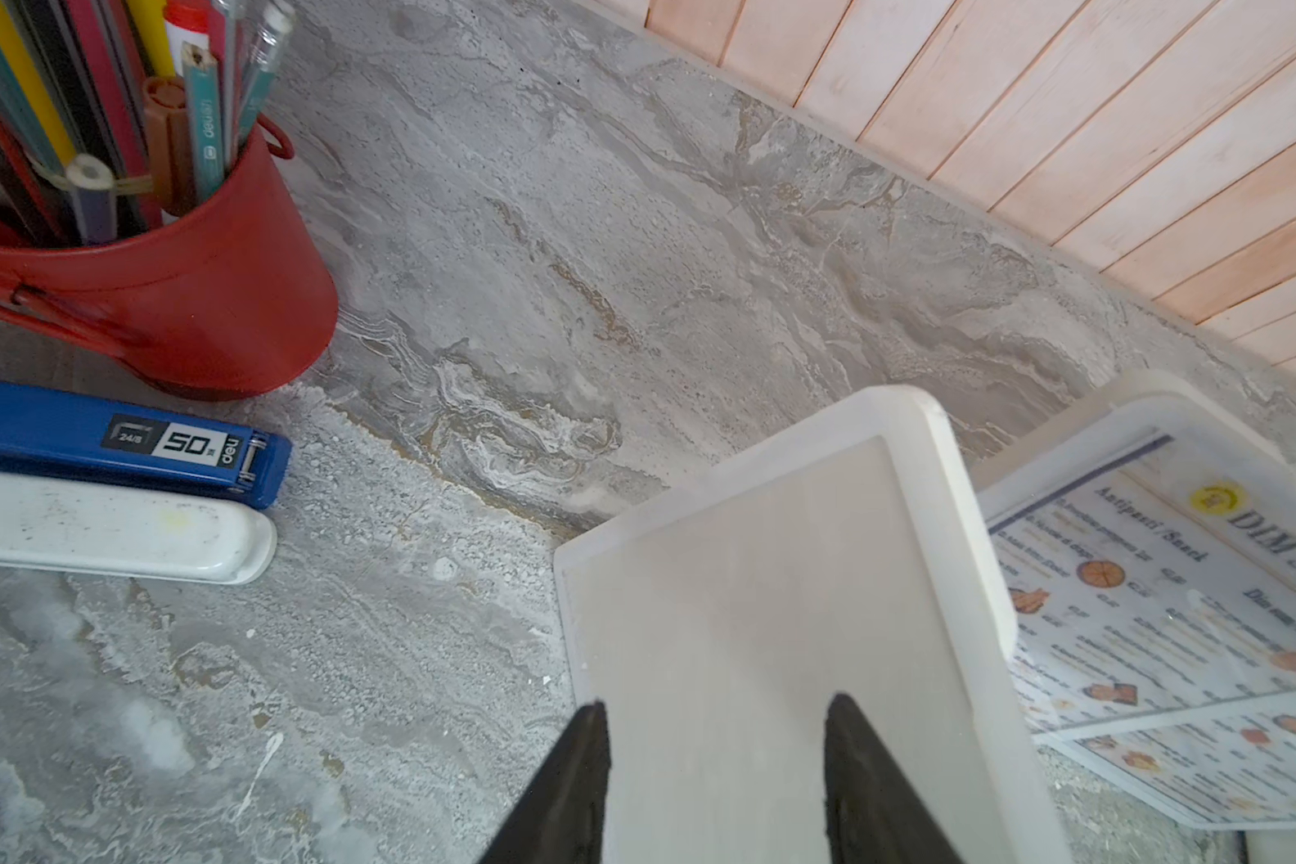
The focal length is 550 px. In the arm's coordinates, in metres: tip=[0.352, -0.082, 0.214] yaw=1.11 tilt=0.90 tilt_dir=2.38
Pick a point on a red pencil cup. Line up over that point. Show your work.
Red pencil cup: at (203, 301)
Going straight down, the gripper lands at: (585, 673)
Error right in the image ≈ -0.151 m
Error up in the image ≈ 0.119 m
Image right, in the arm's axes = (cos(yaw), sin(yaw)) = (cos(1.11), sin(1.11)) = (0.445, 0.896)
Image up, in the arm's axes = (-sin(yaw), cos(yaw)) = (-0.896, 0.445)
Move = error right × image right + error up × image up = -0.151 × (0.445, 0.896) + 0.119 × (-0.896, 0.445) = (-0.174, -0.082) m
Target = tip + move = (0.352, -0.082) + (-0.174, -0.082) = (0.178, -0.164) m
Distance to move = √((-0.174)² + (-0.082)²) = 0.192 m
Already lined up (within 0.02 m)? 0.192 ≥ 0.02, so no
